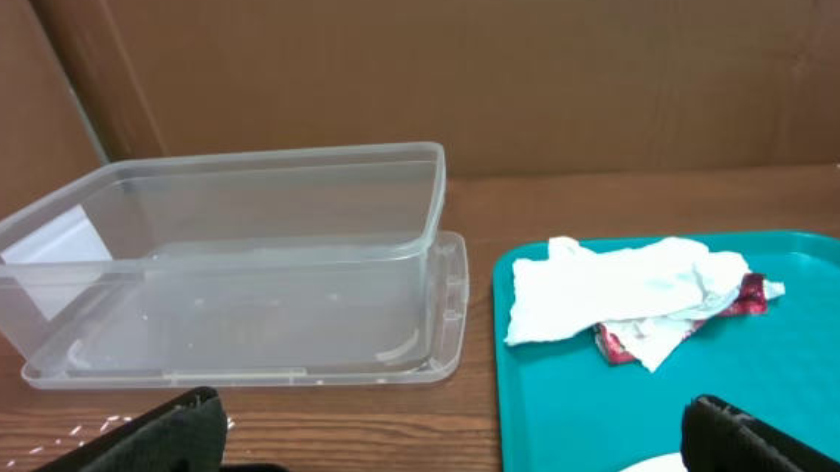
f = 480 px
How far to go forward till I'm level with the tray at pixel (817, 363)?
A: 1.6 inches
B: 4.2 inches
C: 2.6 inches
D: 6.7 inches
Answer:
D
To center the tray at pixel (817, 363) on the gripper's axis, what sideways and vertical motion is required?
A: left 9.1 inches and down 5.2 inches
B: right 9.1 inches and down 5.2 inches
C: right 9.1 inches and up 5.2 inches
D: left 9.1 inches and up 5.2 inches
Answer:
B
